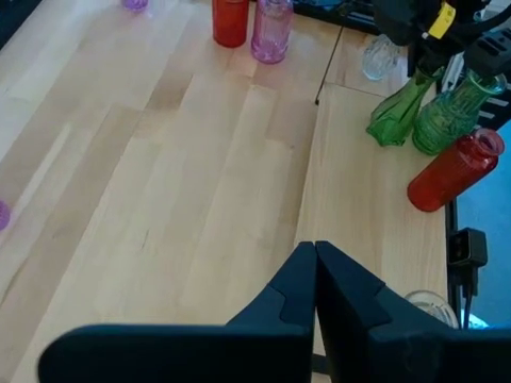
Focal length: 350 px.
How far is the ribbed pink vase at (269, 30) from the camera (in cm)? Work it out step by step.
Actual span ≈ 5.8 cm
Edge pixels: (254, 28), (289, 33)
Span in the image = √((289 − 254)² + (33 − 28)²) = 35 px
Distance = focal length × actual span / span in the image = 350 × 5.8 / 35 = 58.0 cm
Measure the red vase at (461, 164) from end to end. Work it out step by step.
Actual span ≈ 13.2 cm
Edge pixels: (411, 201), (499, 137)
Span in the image = √((499 − 411)² + (201 − 137)²) = 109 px
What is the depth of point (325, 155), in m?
0.48
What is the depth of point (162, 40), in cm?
58.6
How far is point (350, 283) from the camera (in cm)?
7.5
